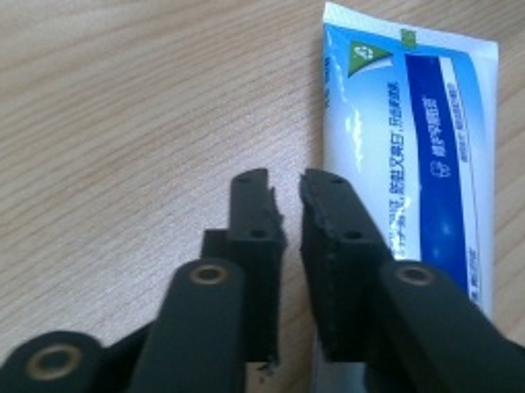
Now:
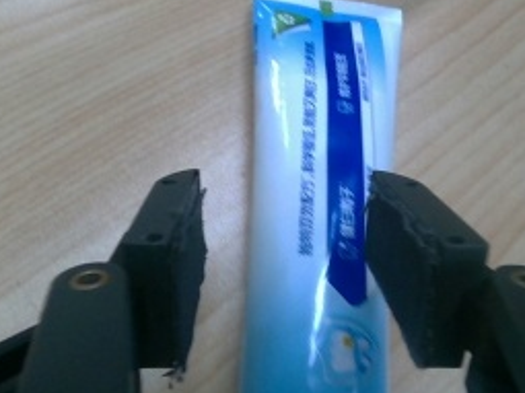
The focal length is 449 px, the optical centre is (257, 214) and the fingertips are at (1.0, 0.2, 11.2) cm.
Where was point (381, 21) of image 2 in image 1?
[475, 56]
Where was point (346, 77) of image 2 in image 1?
[439, 129]
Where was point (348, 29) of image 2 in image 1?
[437, 66]
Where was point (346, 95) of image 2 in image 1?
[440, 153]
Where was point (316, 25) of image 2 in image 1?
[398, 60]
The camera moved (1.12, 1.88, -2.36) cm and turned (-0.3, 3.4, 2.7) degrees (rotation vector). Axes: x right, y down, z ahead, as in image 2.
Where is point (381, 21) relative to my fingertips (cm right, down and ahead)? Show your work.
Match in image 1: (475, 56)
Lens distortion: small
Corrected for the turn = (475, 56) rotated by (0.3, -3.4, -2.7) degrees = (436, 48)
Disparity in x = 436 - 381 = 55 px
Pixels from centre = 436 - 257 = 179 px
Depth = (focal length * move right - pixels from centre * move ahead) / disparity = (449 * 1.12 - 179 * (-2.36)) / 55 = (502.88 - (-422.44)) / 55 = 925.32 / 55 = 16.8 cm
Right of the camera = (x - centre x) * depth / focal length = (381 - 257) * 16.8 / 449 = 4.6 cm
Down from the camera = (y - centre y) * depth / focal length = (21 - 214) * 16.8 / 449 = -7.2 cm
From the fingertips = (right, down, depth) - fingertips = (4.6, -7.2, 16.8) - (1.0, 0.2, 11.2) = (3.6, -7.4, 5.6) cm
Would closing now pinch that exact spot? no
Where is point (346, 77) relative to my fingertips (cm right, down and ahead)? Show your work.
Match in image 1: (439, 129)
Lens distortion: small
Corrected for the turn = (439, 129) rotated by (0.3, -3.4, -2.7) degrees = (405, 121)
Disparity in x = 405 - 346 = 59 px
Pixels from centre = 405 - 257 = 148 px
Depth = (focal length * move right - pixels from centre * move ahead) / disparity = (449 * 1.12 - 148 * (-2.36)) / 59 = (502.88 - (-349.28)) / 59 = 852.16 / 59 = 14.4 cm
Right of the camera = (x - centre x) * depth / focal length = (346 - 257) * 14.4 / 449 = 2.9 cm
Down from the camera = (y - centre y) * depth / focal length = (77 - 214) * 14.4 / 449 = -4.4 cm
From the fingertips = (right, down, depth) - fingertips = (2.9, -4.4, 14.4) - (1.0, 0.2, 11.2) = (1.9, -4.6, 3.2) cm
Would closing now pinch that exact spot? no
